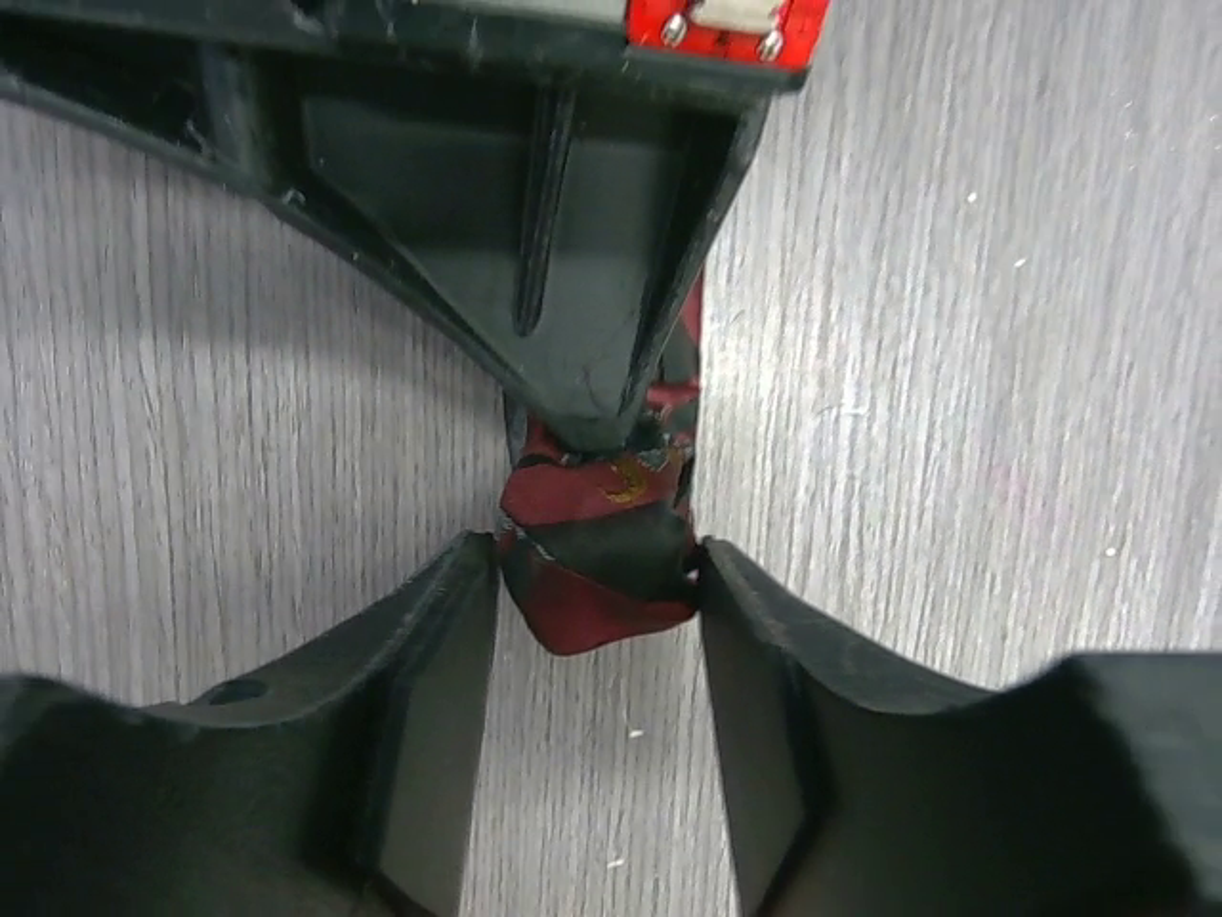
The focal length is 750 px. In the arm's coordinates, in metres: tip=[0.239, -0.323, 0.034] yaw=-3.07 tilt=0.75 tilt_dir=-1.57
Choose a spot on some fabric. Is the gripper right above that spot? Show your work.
Fabric: at (596, 543)
Going straight down, the gripper lands at: (596, 554)
Offset right in the image ≈ -0.001 m
Offset up in the image ≈ 0.005 m
Image right, in the arm's axes = (cos(yaw), sin(yaw)) = (cos(-3.07), sin(-3.07)) = (-0.997, -0.072)
Image up, in the arm's axes = (-sin(yaw), cos(yaw)) = (0.072, -0.997)
Move = offset right × image right + offset up × image up = -0.001 × (-0.997, -0.072) + 0.005 × (0.072, -0.997) = (0.001, -0.005) m
Goal = tip + move = (0.239, -0.323) + (0.001, -0.005) = (0.240, -0.328) m
Distance to move = √(0.001² + (-0.005)²) = 0.005 m
Lined up (within 0.02 m)? 0.005 < 0.02, so yes
